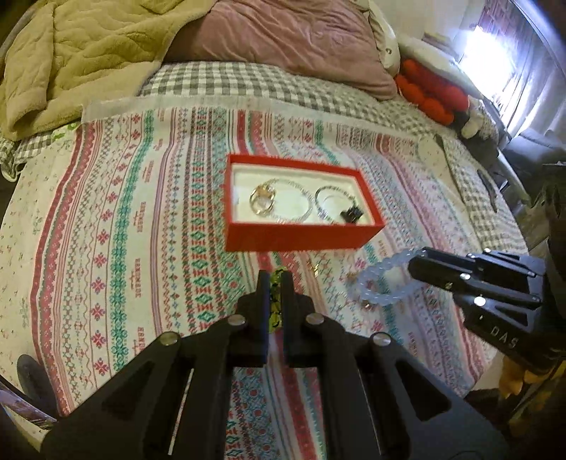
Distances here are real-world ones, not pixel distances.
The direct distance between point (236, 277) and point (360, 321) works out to 15.1 centimetres.
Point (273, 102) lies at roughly 35.3 centimetres from the camera.
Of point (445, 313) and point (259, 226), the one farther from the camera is point (445, 313).
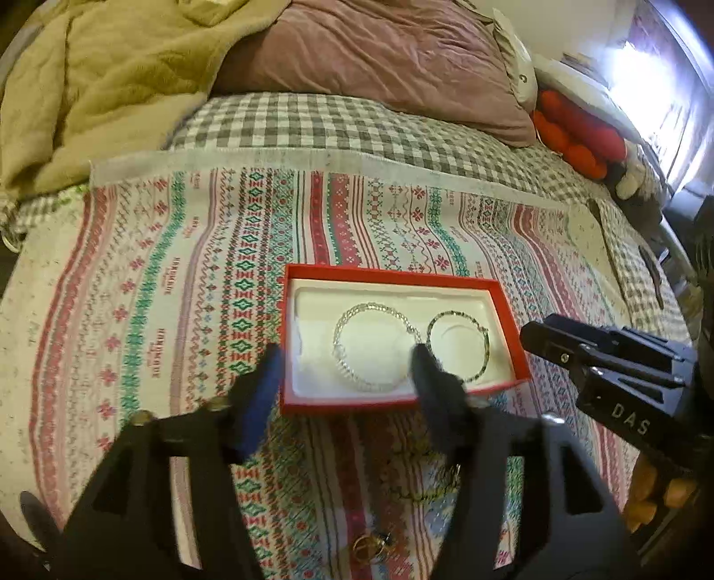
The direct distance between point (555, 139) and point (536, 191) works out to 46.5 centimetres.
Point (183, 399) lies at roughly 15.4 centimetres from the camera.
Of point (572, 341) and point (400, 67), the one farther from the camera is point (400, 67).
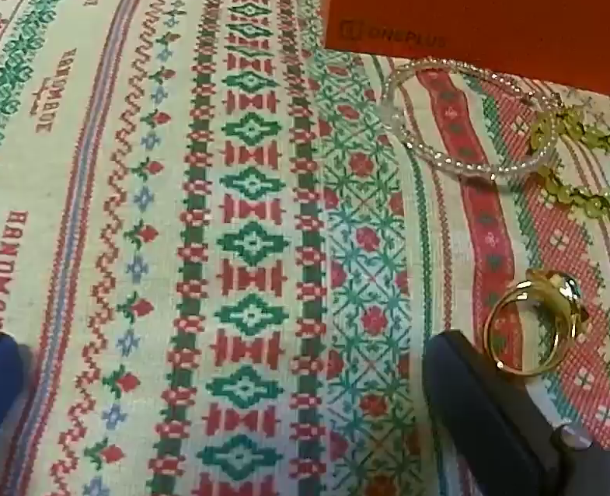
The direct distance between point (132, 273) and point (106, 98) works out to 6.6 centimetres.
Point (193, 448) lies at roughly 9.0 centimetres from the camera.
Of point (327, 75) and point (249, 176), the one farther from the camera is point (327, 75).
